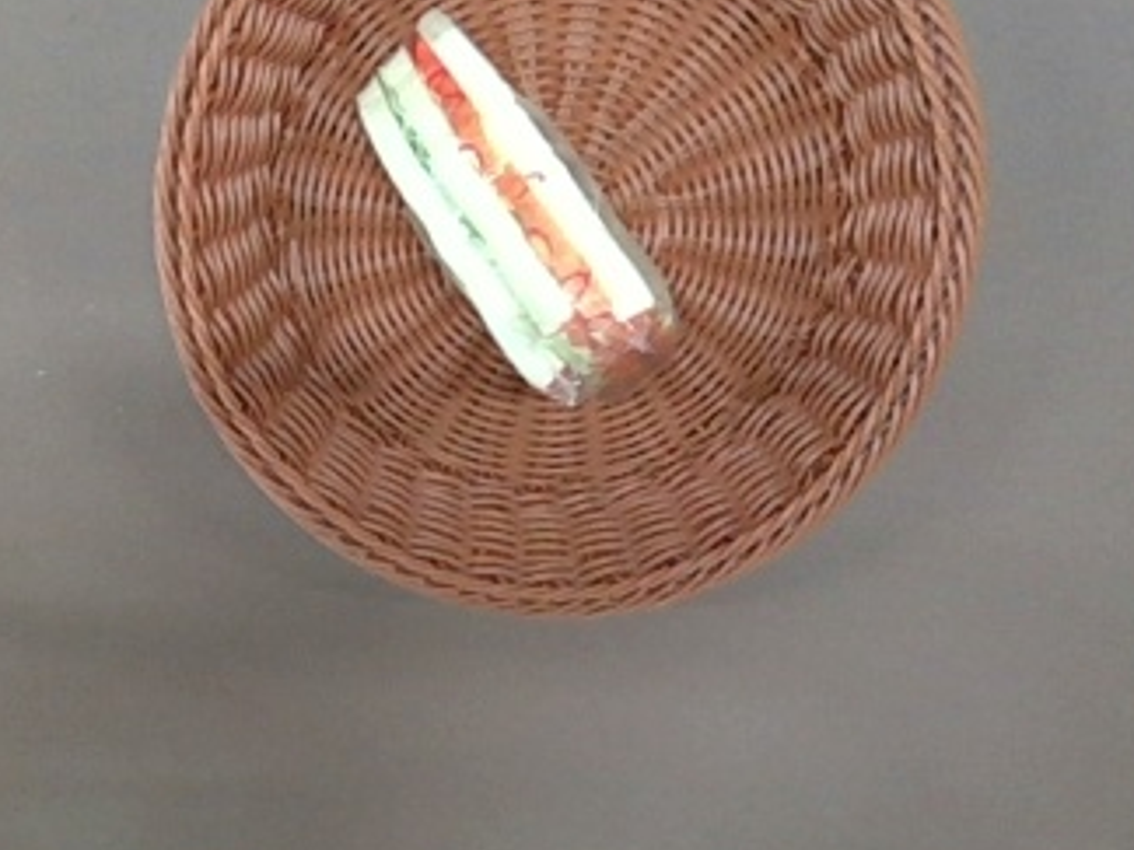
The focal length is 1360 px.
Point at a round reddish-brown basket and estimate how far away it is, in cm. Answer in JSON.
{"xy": [302, 390], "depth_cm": 54.4}
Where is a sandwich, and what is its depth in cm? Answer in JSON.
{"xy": [509, 211], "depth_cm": 44.0}
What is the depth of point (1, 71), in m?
0.526
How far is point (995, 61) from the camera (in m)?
0.503
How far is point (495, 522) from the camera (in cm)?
55.3
